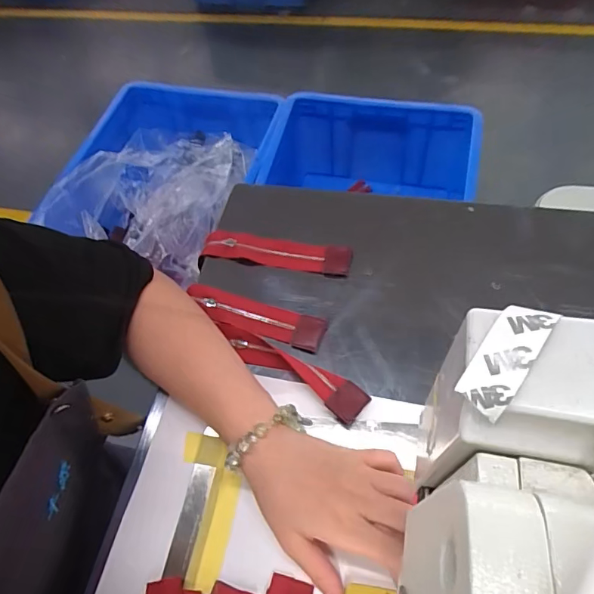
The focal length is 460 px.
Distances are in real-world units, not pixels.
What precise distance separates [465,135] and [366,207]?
0.474m

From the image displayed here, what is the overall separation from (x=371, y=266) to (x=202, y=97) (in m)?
0.684

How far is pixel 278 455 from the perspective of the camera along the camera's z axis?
326 mm

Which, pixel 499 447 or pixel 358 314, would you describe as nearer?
pixel 499 447

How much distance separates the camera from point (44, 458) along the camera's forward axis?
289 millimetres

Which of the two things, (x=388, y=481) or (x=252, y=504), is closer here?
(x=388, y=481)

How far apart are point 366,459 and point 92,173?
0.645 metres

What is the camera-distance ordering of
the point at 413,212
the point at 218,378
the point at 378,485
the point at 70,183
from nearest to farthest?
the point at 378,485 → the point at 218,378 → the point at 413,212 → the point at 70,183

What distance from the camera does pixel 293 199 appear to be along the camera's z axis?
51.8cm

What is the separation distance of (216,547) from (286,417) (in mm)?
111

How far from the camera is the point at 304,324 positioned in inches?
17.18

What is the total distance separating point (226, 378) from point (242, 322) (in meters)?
0.099

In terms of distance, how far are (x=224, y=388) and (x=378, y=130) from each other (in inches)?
28.11

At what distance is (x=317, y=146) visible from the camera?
0.958 meters

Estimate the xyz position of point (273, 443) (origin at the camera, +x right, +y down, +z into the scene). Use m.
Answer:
(-0.017, 0.107, 0.332)

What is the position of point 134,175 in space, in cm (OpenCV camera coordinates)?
(-32.5, -24.3, 91.5)

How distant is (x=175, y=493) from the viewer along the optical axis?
372mm

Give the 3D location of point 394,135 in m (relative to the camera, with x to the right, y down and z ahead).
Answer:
(0.193, -0.318, 0.901)

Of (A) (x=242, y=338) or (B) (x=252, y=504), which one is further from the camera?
(A) (x=242, y=338)

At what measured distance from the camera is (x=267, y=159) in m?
1.004

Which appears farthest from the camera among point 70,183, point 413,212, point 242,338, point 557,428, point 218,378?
point 70,183

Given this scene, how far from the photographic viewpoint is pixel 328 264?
47.0cm

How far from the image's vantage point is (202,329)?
1.275ft
